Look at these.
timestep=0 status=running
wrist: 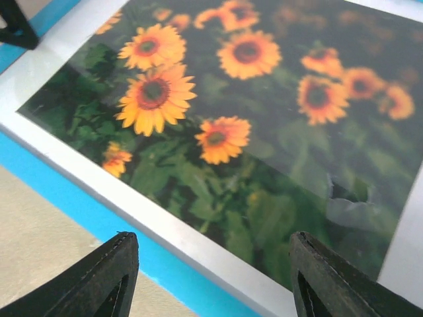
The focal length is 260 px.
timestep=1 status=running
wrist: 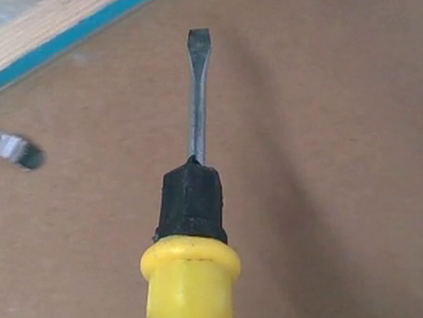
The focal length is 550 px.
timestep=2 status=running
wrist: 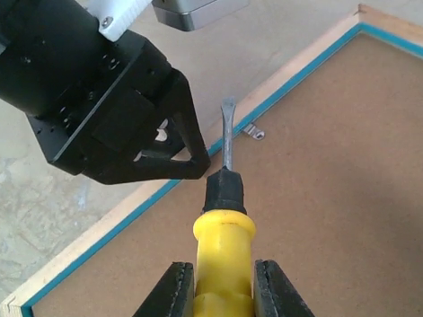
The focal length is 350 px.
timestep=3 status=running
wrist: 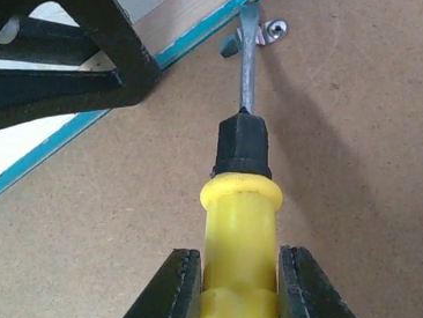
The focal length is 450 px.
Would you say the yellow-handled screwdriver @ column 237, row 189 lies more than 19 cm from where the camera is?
No.
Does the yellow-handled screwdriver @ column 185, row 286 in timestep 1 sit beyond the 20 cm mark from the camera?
No.
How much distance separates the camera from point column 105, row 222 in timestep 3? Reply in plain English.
Somewhere near 15.0 cm.
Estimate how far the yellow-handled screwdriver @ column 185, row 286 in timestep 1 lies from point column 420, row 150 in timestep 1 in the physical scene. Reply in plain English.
Around 10.9 cm, point to point.
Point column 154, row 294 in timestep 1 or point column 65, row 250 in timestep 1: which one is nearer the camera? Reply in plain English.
Point column 154, row 294 in timestep 1 is the nearer one.
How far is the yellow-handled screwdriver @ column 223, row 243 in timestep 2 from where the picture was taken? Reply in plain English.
I'd say 9.5 cm.
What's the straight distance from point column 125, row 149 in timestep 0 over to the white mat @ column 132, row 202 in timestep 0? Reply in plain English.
Somewhere around 4.4 cm.
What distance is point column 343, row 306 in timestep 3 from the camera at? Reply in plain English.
It's roughly 7.0 cm from the lens.
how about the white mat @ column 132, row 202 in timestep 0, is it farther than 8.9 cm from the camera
Yes.
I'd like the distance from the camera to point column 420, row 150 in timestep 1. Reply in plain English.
Looks like 17.6 cm.
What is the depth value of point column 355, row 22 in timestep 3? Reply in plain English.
About 13.1 cm from the camera.
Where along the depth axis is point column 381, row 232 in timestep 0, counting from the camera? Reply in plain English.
Looks like 16.8 cm.
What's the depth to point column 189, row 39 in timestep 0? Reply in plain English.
24.5 cm or so.
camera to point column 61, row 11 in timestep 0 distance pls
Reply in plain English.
Roughly 27.4 cm.
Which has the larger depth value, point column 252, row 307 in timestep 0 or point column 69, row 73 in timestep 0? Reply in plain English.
Probably point column 69, row 73 in timestep 0.
